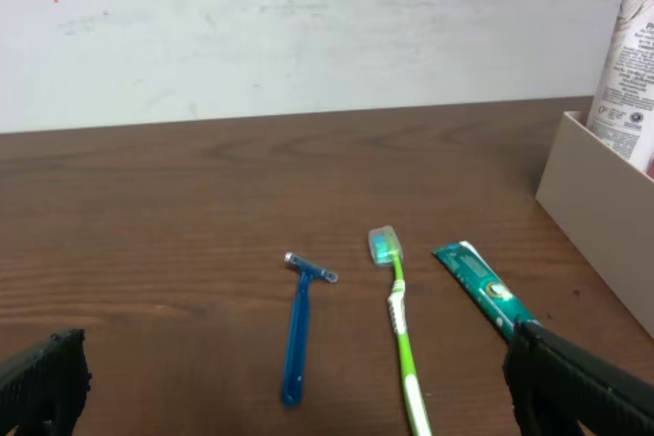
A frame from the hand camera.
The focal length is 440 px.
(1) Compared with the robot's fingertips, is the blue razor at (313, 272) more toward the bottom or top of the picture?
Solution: Top.
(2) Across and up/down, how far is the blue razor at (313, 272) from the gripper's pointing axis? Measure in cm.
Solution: Right by 2.1 cm and down by 13.8 cm.
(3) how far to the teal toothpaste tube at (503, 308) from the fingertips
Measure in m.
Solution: 0.254 m.
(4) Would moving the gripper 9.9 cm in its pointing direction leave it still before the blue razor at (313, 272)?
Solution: Yes.
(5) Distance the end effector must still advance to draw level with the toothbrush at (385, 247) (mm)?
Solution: 233 mm.
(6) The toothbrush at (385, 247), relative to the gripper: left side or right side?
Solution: Right.
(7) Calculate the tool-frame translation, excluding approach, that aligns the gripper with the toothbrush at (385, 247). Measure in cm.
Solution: Right by 8.0 cm and down by 12.5 cm.
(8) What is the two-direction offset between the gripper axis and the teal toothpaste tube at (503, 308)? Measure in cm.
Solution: Right by 14.7 cm and down by 12.8 cm.
